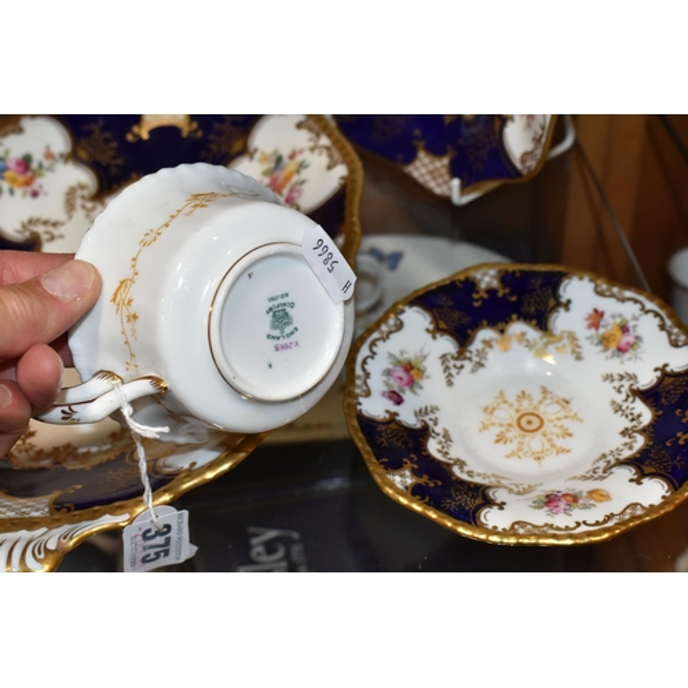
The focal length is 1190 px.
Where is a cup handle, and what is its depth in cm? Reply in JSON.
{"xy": [98, 398], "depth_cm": 36.3}
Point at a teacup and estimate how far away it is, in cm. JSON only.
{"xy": [204, 308], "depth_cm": 36.0}
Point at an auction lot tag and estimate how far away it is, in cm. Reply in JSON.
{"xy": [328, 263], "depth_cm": 38.4}
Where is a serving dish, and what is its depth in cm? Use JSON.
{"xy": [456, 147], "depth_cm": 54.6}
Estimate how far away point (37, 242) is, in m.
0.52
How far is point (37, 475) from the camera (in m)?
0.43
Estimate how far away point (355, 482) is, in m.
0.44
